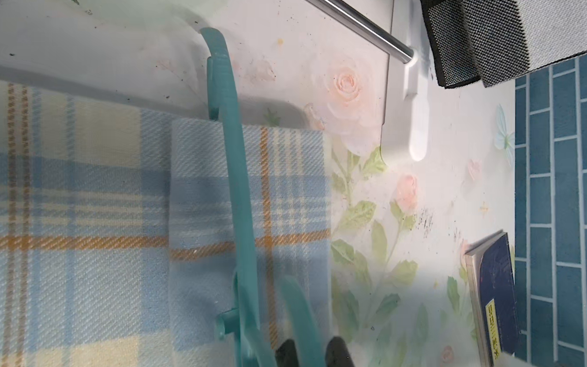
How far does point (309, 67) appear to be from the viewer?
303 millimetres

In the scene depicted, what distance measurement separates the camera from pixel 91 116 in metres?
0.197

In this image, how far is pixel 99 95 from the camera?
212mm

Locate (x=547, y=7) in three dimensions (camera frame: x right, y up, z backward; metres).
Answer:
(0.190, 0.123, -0.203)

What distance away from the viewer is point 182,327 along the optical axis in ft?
0.649

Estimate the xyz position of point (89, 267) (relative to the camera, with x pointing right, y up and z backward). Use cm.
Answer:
(-11.8, -4.5, -18.6)

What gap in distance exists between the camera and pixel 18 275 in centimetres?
17.1

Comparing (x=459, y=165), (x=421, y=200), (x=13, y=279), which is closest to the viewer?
(x=13, y=279)

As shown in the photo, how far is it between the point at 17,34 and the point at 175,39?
90 mm

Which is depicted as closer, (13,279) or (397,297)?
(13,279)

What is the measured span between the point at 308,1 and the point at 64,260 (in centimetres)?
27.9

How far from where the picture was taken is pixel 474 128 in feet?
1.562

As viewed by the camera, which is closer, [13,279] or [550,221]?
[13,279]

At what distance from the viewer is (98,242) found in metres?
0.188

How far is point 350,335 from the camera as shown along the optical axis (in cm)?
31.3

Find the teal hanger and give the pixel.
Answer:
[240, 193]

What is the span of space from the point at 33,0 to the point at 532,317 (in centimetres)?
77.4

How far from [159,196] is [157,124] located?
4.7cm
